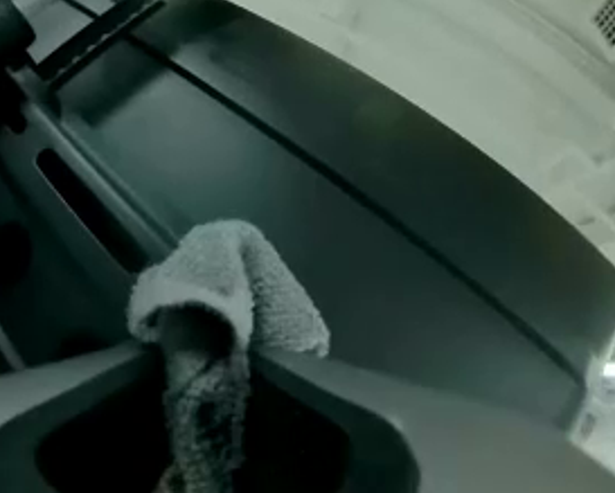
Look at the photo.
From the camera's viewpoint, the farther of the cloth @ x=212, y=336 and the spot at pixel x=447, y=1 is the spot at pixel x=447, y=1.
Measured from the camera, the closer of the spot at pixel x=143, y=374 and the spot at pixel x=345, y=102 is the spot at pixel x=143, y=374.
The distance between the camera and the spot at pixel x=368, y=298 comes out to 22.4cm.
From the viewpoint of this photo, the panel @ x=343, y=160 is 25.1cm away.
Looking through the camera, the spot at pixel x=417, y=84 is about 172.2cm away.
The range from the camera to the spot at pixel x=426, y=363 is 22.2cm.
